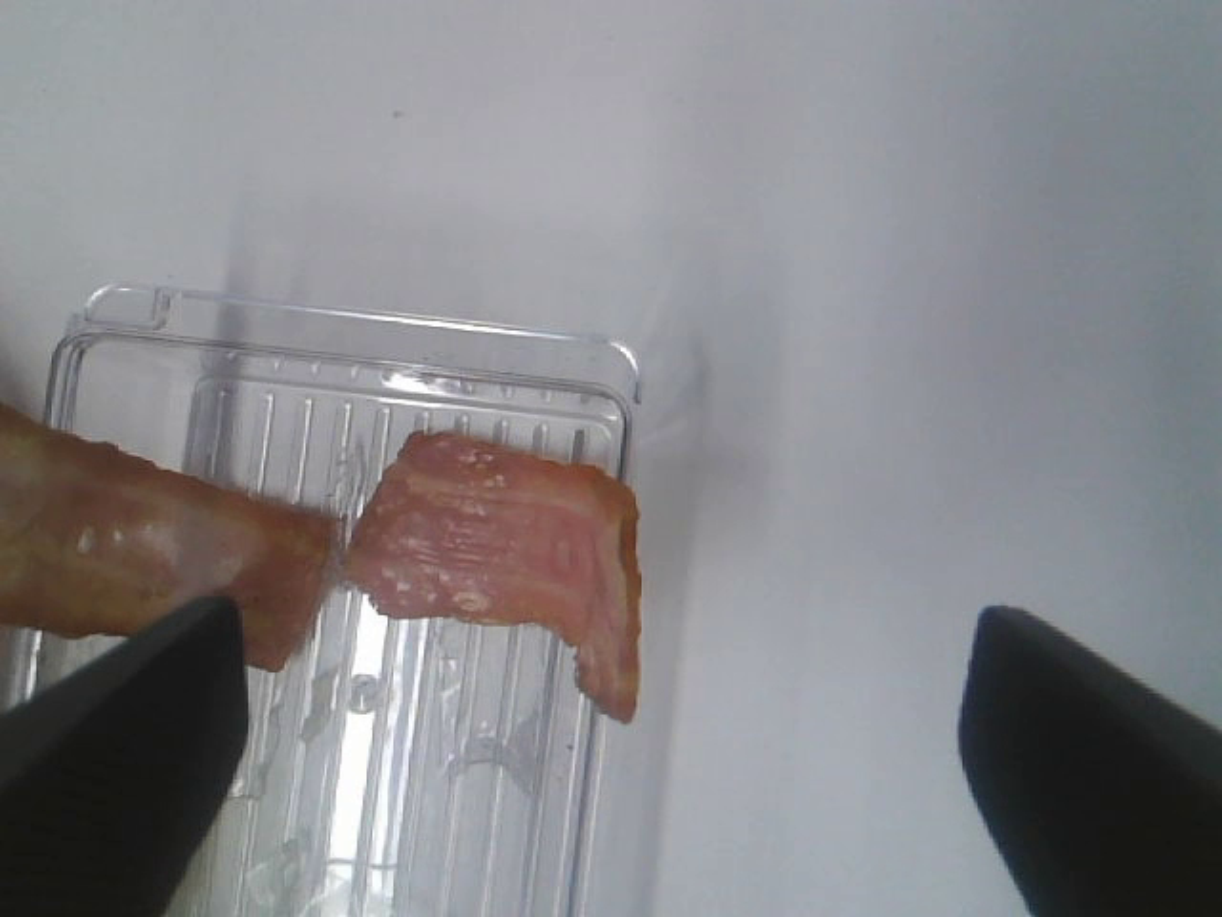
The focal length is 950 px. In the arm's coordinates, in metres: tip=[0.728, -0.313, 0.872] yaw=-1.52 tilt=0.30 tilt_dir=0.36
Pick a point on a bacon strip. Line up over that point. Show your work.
Bacon strip: pixel (111, 539)
Spot straight below the gripper: (632, 574)
Offset right in the picture ≈ -0.126 m
Offset up in the picture ≈ -0.006 m, after correcting for the viewing angle (in raw pixels, the point is above the landing spot)
Picture right, in the arm's axes = (cos(yaw), sin(yaw)) = (cos(-1.52), sin(-1.52)) = (0.051, -0.999)
Picture up, in the arm's axes = (-sin(yaw), cos(yaw)) = (0.999, 0.051)
Move = offset right × picture right + offset up × picture up = -0.126 × (0.051, -0.999) + (-0.006) × (0.999, 0.051) = (-0.012, 0.126) m
Target = tip + move = (0.728, -0.313) + (-0.012, 0.126) = (0.716, -0.187) m
Distance to move = √((-0.012)² + 0.126²) = 0.127 m
Lined up before the move (within 0.02 m)? 0.127 ≥ 0.02, so no
